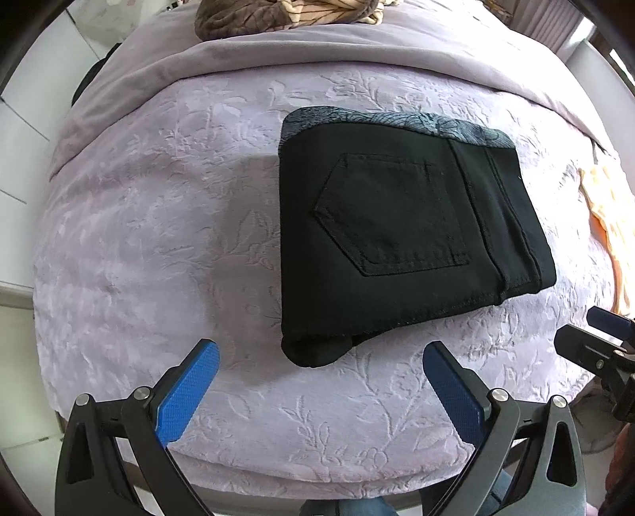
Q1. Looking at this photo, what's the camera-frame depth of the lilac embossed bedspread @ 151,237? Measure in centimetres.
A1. 24cm

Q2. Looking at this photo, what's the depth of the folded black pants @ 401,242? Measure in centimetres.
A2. 17cm

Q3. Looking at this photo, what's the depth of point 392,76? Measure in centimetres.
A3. 27cm

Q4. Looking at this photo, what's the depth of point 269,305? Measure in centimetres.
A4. 22cm

